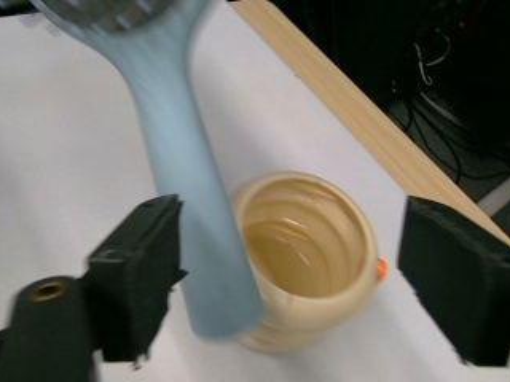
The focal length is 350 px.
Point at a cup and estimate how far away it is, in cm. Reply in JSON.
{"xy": [306, 234], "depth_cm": 24.8}
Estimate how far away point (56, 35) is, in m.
0.388
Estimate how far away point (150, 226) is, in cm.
7.7
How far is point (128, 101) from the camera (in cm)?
35.9
